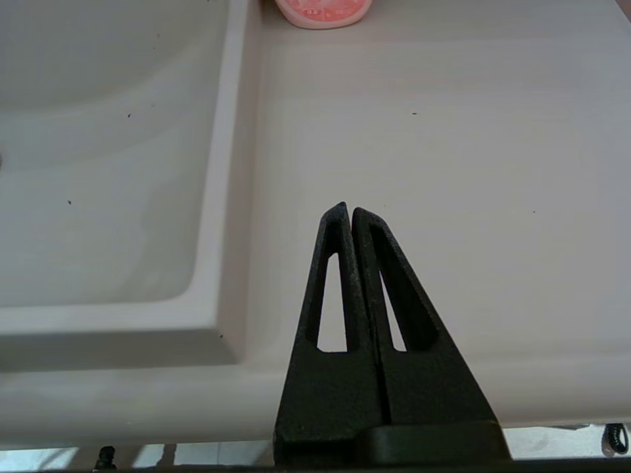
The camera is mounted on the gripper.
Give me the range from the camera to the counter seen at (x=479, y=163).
12.1 in.
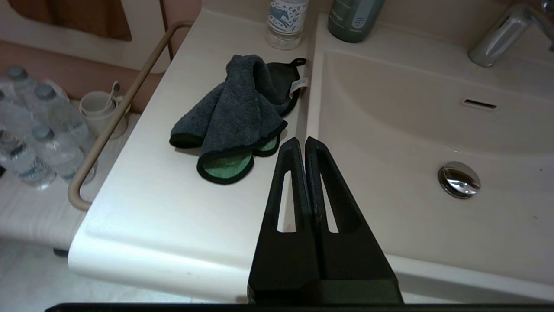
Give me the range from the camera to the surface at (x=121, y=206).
12.3 in.
